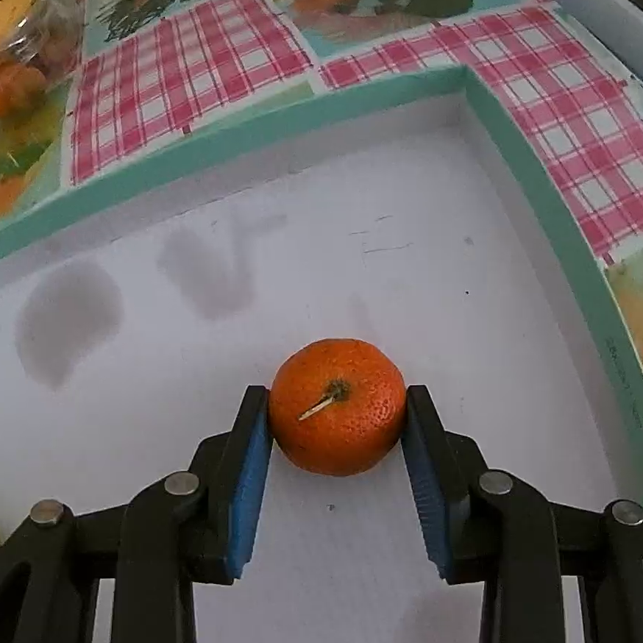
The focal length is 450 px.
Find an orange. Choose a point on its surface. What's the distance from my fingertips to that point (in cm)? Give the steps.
Where the fingertips would meet: at (335, 407), depth ~ 12.9 cm
Orange: at (338, 414), depth ~ 10.0 cm
Forward = object depth - fingertip depth = 10.0 - 12.9 = -2.9 cm
Right of the fingertips ~ 0.0 cm
Down from the fingertips ~ -0.7 cm
Total distance = sqrt(forward**2 + right**2 + down**2) = sqrt((-2.9)**2 + 0.0**2 + (-0.7)**2) = 3.0 cm
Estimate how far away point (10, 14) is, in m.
0.183
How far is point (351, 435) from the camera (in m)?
0.100
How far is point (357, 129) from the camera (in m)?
0.153
